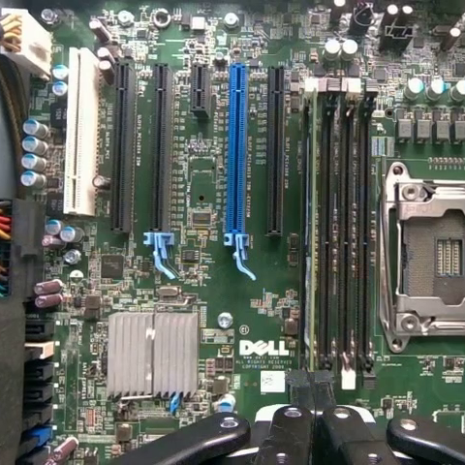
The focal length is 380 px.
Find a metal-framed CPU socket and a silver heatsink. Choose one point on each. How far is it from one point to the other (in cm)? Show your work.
Metal-framed CPU socket: at (449, 253), depth ≈ 21.0 cm
Silver heatsink: at (153, 355), depth ≈ 19.9 cm
Gap in the image plane ≈ 16.8 cm
Depth gap = 21.0 - 19.9 = 1.1 cm
Straight-line distance = √(gap in the image plane² + depth gap²) = √(16.8² + 1.1²) = 16.8 cm
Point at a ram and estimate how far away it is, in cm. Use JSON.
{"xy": [312, 223], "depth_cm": 18.3}
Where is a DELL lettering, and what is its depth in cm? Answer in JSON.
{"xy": [264, 349], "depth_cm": 20.9}
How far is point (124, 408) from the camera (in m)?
0.205
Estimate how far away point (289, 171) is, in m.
0.212
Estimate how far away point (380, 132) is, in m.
0.213
